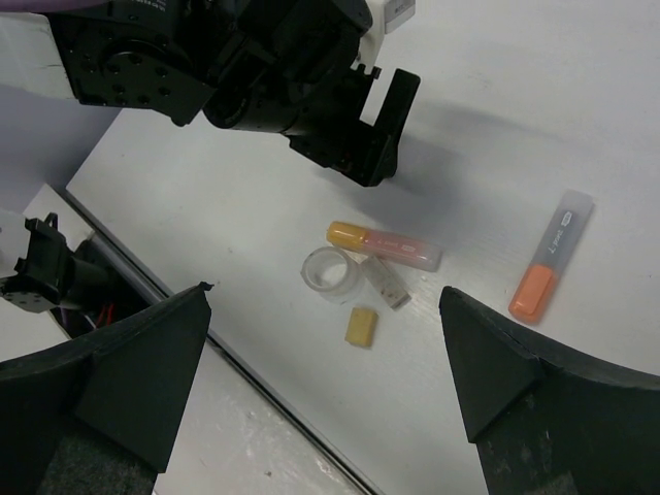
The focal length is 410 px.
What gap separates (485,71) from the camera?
422 mm

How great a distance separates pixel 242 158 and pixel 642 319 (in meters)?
0.451

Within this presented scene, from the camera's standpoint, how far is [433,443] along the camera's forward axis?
0.325m

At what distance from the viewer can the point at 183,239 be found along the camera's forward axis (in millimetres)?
520

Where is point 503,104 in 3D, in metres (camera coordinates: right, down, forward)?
(0.164, -0.140, 0.401)

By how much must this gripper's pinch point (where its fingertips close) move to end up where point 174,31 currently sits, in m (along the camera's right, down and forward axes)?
(-0.079, -0.129, 0.057)

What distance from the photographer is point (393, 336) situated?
0.367 metres

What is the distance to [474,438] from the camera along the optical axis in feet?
0.368

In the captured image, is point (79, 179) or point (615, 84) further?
point (79, 179)

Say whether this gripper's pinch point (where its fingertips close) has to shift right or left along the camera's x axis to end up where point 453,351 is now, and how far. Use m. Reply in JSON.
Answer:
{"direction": "right", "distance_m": 0.043}

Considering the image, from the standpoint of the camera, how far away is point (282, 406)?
39.0cm

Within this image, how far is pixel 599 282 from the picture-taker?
0.315 metres

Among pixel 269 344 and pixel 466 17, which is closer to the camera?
pixel 269 344

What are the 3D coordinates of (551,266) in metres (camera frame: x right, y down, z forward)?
(0.169, 0.018, 0.321)

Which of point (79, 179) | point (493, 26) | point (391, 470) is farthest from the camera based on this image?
point (79, 179)

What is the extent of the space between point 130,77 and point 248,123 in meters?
0.073

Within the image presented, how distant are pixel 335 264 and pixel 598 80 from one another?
30.2cm

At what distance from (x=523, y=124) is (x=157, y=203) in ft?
1.549

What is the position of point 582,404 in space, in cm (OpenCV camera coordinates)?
(3.8, 2.5, 6.2)

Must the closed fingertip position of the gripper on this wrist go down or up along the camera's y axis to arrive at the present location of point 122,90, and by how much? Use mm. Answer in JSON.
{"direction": "up", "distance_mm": 104}

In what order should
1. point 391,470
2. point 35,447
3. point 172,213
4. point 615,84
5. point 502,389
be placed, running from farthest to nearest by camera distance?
point 172,213 > point 615,84 > point 391,470 > point 502,389 > point 35,447

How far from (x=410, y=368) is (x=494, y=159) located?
21.1 centimetres

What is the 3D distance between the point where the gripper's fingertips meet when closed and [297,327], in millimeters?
272

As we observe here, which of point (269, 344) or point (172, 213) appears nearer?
point (269, 344)

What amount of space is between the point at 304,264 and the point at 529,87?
284 millimetres

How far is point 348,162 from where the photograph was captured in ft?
1.149

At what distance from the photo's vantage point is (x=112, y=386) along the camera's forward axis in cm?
8.8
